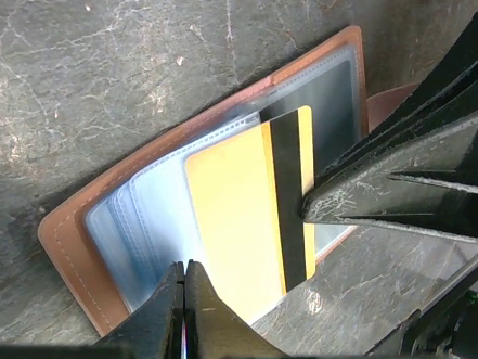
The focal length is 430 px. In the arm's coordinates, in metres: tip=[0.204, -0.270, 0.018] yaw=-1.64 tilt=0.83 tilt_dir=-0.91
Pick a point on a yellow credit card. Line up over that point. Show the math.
Yellow credit card: pixel (243, 213)
Where the gripper would land: (163, 263)
Gap right in the picture: about 0.029 m
Gap up in the picture: about 0.017 m
Picture right, in the arm's axes = (cos(yaw), sin(yaw)) = (cos(-1.64), sin(-1.64)) = (-0.069, -0.998)
Picture up, in the arm's axes = (-sin(yaw), cos(yaw)) = (0.998, -0.069)
Move = gap right * picture right + gap up * picture up = 0.029 * (-0.069, -0.998) + 0.017 * (0.998, -0.069) = (0.015, -0.030) m
Goal = tip + move = (0.204, -0.270) + (0.015, -0.030) = (0.219, -0.300) m
Distance to move = sqrt(0.015^2 + (-0.030)^2) = 0.034 m
Lined up already (within 0.02 m)? 0.034 >= 0.02, so no
